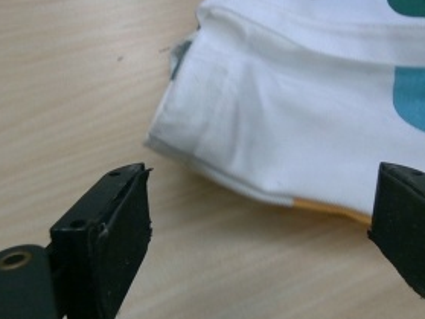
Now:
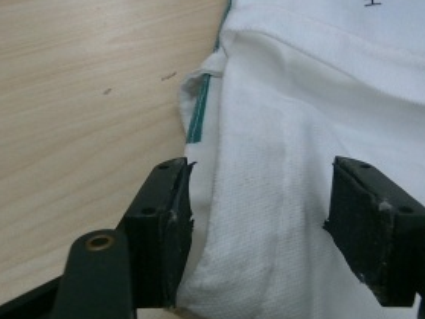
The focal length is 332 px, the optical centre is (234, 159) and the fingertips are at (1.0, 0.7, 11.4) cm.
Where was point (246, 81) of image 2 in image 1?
[210, 42]
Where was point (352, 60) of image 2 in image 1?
[287, 28]
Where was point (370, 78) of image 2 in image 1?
[299, 40]
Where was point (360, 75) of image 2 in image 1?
[292, 38]
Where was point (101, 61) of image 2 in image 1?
[116, 40]
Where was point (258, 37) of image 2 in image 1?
[224, 14]
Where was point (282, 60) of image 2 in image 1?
[242, 31]
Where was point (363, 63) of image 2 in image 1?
[295, 30]
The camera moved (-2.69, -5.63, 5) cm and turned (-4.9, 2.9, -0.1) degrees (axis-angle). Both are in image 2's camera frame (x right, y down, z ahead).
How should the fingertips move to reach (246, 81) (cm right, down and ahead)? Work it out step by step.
Same point in image 1: (210, 42)
Lens distortion: small
Corrected for the turn = (210, 42) rotated by (4.9, -2.9, 0.1) degrees = (192, 8)
Disparity in y = 8 - 81 = -73 px
Pixels from centre = 8 - 159 = -151 px
Depth = (focal length * move down - pixels from centre * move ahead) / disparity = (332 * (-5.63) - (-151) * 5) / (-73) = (-1869.16 - (-755)) / (-73) = -1114.16 / (-73) = 15.3 cm
Right of the camera = (x - centre x) * depth / focal length = (246 - 234) * 15.3 / 332 = 0.6 cm
Down from the camera = (y - centre y) * depth / focal length = (81 - 159) * 15.3 / 332 = -3.6 cm
Offset = (right, down, depth) - fingertips = (0.6, -3.6, 15.3) - (1.0, 0.7, 11.4) = (-0.4, -4.3, 3.9) cm
Between the fingers? no
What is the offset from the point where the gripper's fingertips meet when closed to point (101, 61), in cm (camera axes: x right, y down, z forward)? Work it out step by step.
Same point in image 1: (116, 40)
Lens distortion: small
Corrected for the turn = (116, 40) rotated by (4.9, -2.9, 0.1) degrees = (92, 4)
Disparity in y = 4 - 61 = -57 px
Pixels from centre = 4 - 159 = -155 px
Depth = (focal length * move down - pixels from centre * move ahead) / disparity = (332 * (-5.63) - (-155) * 5) / (-57) = (-1869.16 - (-775)) / (-57) = -1094.16 / (-57) = 19.2 cm
Right of the camera = (x - centre x) * depth / focal length = (101 - 234) * 19.2 / 332 = -7.7 cm
Down from the camera = (y - centre y) * depth / focal length = (61 - 159) * 19.2 / 332 = -5.7 cm
Offset = (right, down, depth) - fingertips = (-7.7, -5.7, 19.2) - (1.0, 0.7, 11.4) = (-8.7, -6.4, 7.8) cm
Between the fingers? no
